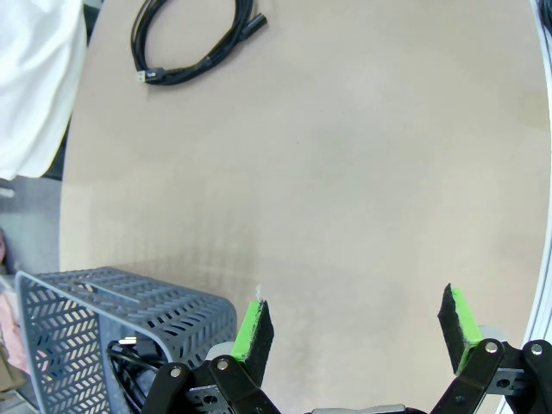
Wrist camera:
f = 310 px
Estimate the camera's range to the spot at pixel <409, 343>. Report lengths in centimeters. 25.9
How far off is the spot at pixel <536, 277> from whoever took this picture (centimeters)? 22.2
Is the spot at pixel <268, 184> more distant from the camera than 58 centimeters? no
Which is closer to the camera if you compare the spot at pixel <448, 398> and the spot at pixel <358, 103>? spot at pixel <448, 398>
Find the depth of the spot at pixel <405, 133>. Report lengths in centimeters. 25.8
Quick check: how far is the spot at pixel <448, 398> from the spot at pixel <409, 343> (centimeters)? 22.3
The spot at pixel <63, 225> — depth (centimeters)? 38.4
